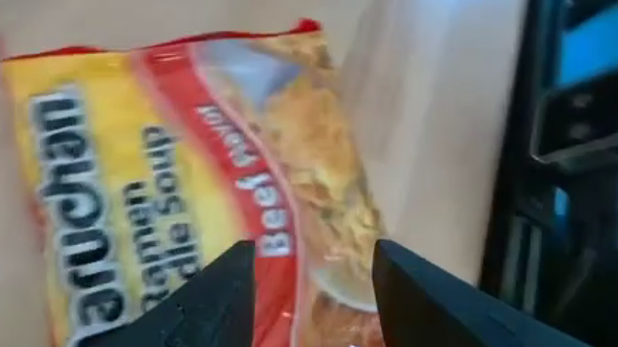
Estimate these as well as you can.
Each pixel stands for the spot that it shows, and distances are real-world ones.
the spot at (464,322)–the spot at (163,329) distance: 4.3 cm
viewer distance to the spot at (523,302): 21.3 cm
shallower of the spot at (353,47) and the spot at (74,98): The spot at (74,98)
